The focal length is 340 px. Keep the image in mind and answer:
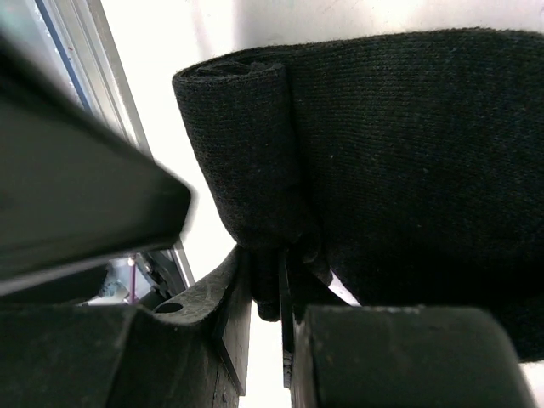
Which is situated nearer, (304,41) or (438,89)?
(438,89)

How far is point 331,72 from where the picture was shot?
9.1 cm

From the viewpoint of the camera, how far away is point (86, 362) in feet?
0.10

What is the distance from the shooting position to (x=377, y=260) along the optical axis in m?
0.11

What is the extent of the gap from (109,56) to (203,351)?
19.5cm

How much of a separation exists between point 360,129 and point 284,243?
52 mm

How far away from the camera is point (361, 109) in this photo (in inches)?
3.52

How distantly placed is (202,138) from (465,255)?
82 mm

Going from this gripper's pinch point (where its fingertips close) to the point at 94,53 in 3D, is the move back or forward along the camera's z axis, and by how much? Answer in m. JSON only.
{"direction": "forward", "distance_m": 0.053}

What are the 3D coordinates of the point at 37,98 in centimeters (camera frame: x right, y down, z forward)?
(-4.0, -1.7, 5.5)

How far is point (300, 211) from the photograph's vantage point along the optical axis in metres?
0.12

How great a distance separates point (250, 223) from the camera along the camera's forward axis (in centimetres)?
11.8

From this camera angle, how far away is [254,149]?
0.10 meters

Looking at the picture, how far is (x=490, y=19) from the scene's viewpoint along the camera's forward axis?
6.7cm

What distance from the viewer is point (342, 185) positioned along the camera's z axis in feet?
0.35

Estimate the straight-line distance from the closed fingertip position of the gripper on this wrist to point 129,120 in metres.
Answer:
0.14

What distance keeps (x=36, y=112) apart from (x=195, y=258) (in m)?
0.25

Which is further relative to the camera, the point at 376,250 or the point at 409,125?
the point at 376,250

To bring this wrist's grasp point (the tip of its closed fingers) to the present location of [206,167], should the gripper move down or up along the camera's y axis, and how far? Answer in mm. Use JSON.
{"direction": "up", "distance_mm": 30}

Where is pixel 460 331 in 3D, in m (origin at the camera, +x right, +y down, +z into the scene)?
(0.018, 0.013, 0.032)

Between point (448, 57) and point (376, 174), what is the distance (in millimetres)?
35

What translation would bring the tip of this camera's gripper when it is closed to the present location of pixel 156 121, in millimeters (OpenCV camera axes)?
(-67, -66, 49)

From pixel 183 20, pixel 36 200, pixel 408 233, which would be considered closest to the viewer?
pixel 36 200

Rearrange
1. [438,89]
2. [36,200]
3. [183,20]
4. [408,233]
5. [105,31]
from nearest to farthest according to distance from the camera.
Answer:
[36,200]
[438,89]
[408,233]
[183,20]
[105,31]

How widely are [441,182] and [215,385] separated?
6.9 cm

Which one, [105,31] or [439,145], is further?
[105,31]

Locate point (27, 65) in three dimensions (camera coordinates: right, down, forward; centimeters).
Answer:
(-4.0, -2.2, 5.3)
